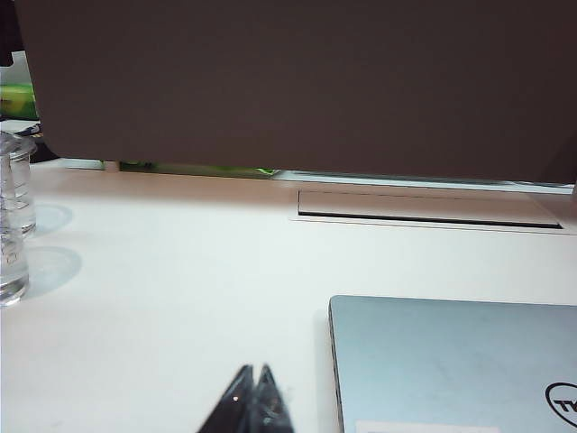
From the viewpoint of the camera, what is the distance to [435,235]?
53.5 centimetres

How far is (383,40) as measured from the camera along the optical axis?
0.579 metres

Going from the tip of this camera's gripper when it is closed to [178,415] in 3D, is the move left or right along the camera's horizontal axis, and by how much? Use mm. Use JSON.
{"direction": "left", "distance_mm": 70}

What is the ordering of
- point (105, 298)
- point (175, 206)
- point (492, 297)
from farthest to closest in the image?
point (175, 206), point (492, 297), point (105, 298)

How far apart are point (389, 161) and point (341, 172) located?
7.9cm

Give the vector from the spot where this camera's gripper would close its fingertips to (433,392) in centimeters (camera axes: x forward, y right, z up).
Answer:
(18.5, 10.2, -8.1)

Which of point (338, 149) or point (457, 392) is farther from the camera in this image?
point (338, 149)

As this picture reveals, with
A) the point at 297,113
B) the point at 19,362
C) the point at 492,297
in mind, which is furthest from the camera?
the point at 297,113

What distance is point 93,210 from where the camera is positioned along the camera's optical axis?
21.70 inches

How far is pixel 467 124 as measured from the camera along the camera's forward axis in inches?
24.90

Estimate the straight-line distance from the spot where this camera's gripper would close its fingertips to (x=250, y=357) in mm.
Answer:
245

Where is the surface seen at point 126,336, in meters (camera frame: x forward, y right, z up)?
(0.341, -0.141, -0.099)

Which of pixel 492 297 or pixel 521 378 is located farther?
pixel 492 297

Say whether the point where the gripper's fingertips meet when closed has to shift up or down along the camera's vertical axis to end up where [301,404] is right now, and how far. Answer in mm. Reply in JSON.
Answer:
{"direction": "down", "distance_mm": 94}

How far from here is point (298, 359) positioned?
12.90 inches

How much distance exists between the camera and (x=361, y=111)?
629 mm

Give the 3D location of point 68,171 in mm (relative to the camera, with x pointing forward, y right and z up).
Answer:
(677, -374, 75)

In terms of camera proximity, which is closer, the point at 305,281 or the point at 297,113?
the point at 305,281

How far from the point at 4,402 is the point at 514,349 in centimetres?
37.2

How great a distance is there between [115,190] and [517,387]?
22.04 inches

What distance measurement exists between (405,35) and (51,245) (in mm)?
527

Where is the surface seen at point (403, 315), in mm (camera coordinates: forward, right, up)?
(353, 92, -84)

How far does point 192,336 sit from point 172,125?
406mm

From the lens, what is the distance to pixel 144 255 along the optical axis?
0.455 metres

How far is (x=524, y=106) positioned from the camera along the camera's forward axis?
2.024 ft

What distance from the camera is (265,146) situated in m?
0.661

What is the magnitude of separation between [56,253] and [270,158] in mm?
340
